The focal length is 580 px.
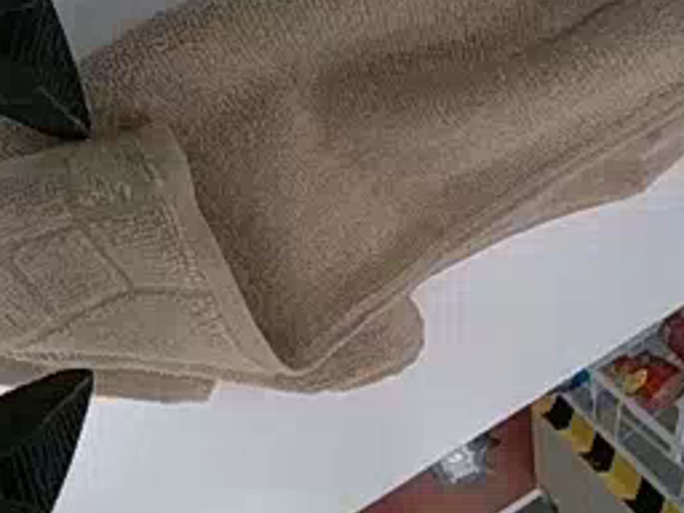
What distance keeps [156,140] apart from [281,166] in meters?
0.053

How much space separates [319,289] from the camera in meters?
0.235

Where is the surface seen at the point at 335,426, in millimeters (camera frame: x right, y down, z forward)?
(-5, 103, 355)

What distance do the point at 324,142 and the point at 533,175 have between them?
0.268 ft

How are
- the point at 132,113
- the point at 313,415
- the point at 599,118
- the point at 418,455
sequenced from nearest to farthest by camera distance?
the point at 132,113 < the point at 599,118 < the point at 313,415 < the point at 418,455

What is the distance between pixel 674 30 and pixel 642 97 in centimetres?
2.3

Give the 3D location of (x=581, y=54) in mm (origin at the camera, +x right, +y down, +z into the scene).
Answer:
(78, -66, 194)

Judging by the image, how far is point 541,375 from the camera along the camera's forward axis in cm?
43.8

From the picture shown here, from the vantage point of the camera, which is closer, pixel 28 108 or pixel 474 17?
pixel 28 108

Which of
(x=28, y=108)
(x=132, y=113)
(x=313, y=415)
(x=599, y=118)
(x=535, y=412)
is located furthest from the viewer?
(x=535, y=412)

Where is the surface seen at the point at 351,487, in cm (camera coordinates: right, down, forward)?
(0.6, 16.0, 40.2)

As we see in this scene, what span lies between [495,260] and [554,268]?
5.5cm

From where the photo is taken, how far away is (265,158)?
208mm

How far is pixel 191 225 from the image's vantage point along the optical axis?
0.571 feet

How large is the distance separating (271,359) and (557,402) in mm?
2171

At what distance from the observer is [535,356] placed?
16.50 inches

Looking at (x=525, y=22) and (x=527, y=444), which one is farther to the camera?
(x=527, y=444)

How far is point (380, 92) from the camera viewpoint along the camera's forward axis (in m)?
0.204

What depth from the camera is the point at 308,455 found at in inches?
14.15

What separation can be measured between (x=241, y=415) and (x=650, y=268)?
12.06 inches

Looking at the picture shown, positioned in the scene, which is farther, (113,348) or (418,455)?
(418,455)

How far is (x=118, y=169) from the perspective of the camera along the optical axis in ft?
0.554

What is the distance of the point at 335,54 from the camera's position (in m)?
0.196
